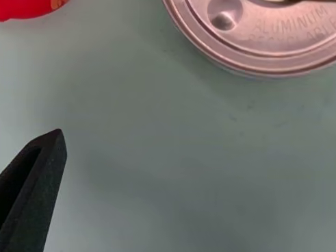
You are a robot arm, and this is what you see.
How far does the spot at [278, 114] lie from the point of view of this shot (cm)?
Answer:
15.5 cm
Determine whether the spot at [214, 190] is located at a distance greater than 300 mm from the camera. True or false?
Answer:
False
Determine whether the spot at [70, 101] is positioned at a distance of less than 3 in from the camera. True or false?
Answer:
False
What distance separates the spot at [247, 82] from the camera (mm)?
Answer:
156 mm
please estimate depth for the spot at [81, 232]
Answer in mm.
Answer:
163 mm
